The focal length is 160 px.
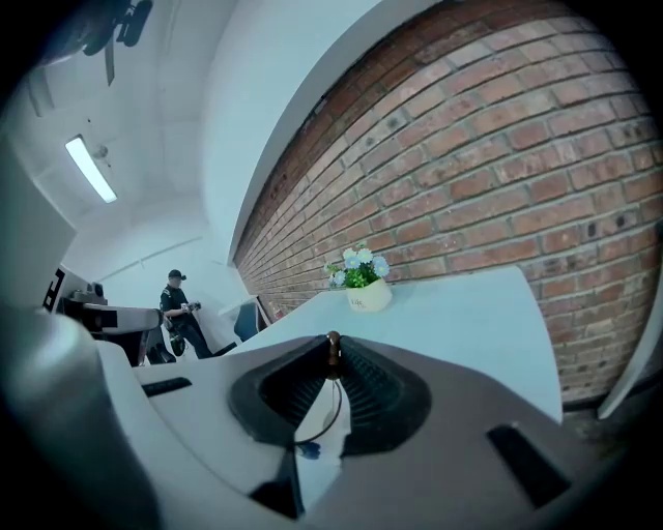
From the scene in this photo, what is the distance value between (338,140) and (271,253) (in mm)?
900

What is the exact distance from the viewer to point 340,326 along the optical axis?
40.2 centimetres

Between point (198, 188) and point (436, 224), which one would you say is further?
point (198, 188)

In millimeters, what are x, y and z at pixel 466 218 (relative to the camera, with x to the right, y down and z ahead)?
(317, -102, 295)

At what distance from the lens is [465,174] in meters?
0.260

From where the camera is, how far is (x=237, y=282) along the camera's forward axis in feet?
8.586

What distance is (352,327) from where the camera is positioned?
37.1 centimetres

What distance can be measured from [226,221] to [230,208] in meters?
0.311

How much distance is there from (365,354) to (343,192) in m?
0.525

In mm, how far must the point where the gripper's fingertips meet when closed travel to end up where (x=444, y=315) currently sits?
273

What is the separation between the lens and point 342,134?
1.374ft

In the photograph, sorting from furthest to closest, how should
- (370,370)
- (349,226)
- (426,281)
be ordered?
(349,226), (426,281), (370,370)

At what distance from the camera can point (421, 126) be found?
0.276m

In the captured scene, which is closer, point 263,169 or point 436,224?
point 436,224

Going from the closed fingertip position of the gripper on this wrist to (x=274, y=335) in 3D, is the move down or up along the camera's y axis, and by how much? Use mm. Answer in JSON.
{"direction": "down", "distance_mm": 214}

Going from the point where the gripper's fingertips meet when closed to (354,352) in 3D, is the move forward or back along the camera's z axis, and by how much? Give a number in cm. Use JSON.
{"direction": "back", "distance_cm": 2.5}

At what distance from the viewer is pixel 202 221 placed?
2431mm

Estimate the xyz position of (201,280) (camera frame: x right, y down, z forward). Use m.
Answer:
(-2.367, 0.322, 2.334)

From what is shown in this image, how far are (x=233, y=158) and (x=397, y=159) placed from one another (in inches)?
35.81

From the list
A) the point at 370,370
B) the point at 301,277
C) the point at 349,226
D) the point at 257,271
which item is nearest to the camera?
the point at 370,370

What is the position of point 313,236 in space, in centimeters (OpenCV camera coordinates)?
(-8.8, -11.9, 71.2)

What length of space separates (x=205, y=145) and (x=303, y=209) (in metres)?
1.649

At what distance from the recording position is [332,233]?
2.049 ft

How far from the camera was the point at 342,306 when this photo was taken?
0.522 meters

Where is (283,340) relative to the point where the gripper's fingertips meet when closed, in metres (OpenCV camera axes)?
(-0.149, 0.195, 0.348)

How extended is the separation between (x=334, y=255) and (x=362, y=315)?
31.8cm

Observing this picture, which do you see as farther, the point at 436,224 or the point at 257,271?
the point at 257,271
